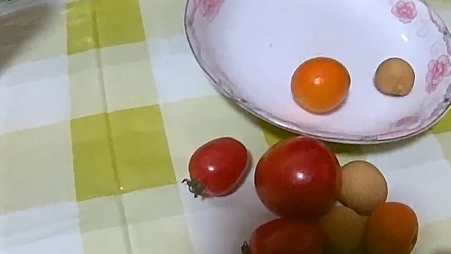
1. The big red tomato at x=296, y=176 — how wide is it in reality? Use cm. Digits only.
4
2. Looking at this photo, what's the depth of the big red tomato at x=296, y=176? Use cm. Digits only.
20
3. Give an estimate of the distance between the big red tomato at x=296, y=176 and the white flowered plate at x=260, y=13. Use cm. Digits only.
15
